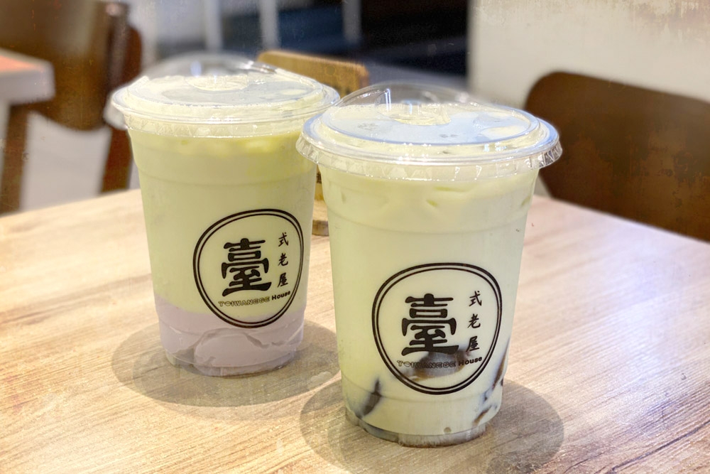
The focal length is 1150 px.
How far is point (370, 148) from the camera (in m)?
0.43
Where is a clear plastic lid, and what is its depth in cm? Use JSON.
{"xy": [426, 136], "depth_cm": 43.6}
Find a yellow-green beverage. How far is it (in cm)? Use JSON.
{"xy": [424, 251], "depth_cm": 43.6}
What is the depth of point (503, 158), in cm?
42.6
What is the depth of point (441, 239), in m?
0.43
